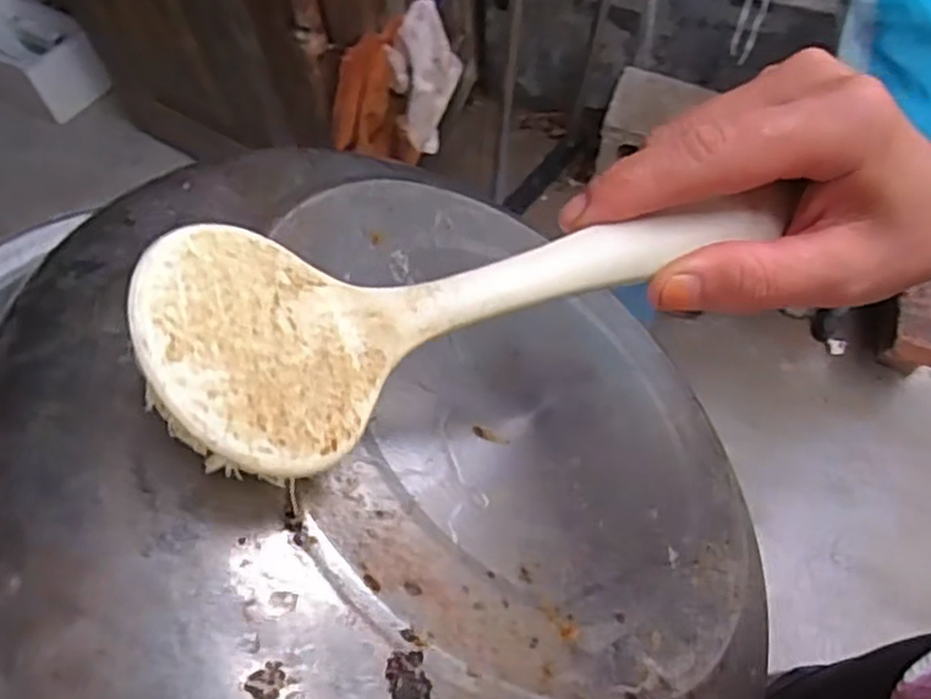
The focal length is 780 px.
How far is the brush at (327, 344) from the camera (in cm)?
20.1
